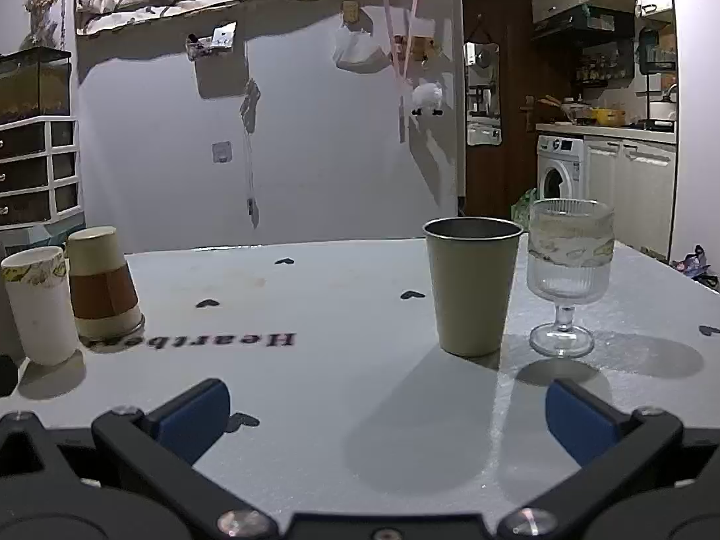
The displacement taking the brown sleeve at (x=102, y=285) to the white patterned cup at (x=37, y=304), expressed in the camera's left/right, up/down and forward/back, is 2.4 centimeters to the left, 1.4 centimeters down and 7.9 centimeters back.
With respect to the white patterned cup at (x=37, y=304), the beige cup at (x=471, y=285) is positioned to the right in the frame.
